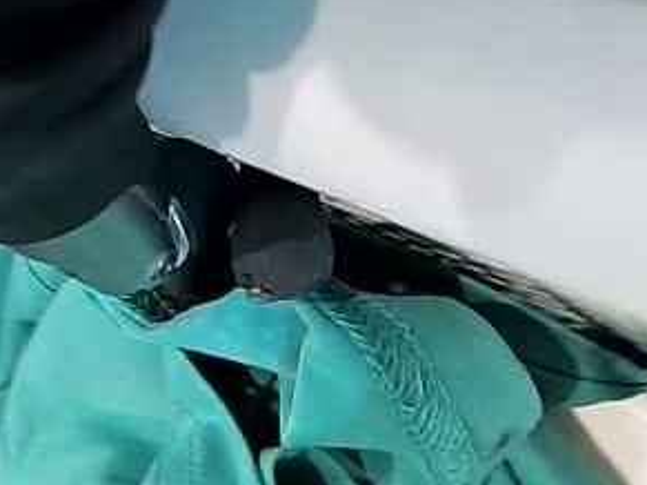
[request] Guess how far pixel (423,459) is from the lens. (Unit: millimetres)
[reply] 118 mm.
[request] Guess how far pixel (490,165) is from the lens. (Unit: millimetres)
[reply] 67 mm.
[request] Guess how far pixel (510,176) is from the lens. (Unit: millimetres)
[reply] 66 mm.
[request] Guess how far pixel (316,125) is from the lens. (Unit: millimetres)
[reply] 74 mm.
